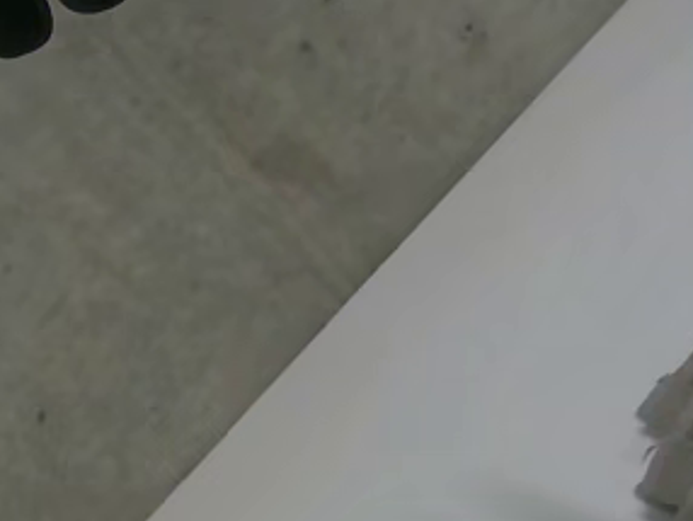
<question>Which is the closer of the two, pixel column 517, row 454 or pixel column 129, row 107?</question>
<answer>pixel column 517, row 454</answer>
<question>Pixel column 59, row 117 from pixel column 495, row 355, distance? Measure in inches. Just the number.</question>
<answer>13.4</answer>
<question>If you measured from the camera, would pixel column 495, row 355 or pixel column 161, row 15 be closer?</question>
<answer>pixel column 495, row 355</answer>
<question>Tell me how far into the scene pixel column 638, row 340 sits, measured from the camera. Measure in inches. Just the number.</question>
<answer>14.8</answer>
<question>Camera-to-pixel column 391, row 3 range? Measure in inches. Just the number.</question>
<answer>28.1</answer>
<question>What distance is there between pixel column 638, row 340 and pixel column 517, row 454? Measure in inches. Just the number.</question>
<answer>2.6</answer>
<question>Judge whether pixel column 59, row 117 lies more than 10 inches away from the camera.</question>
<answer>yes</answer>
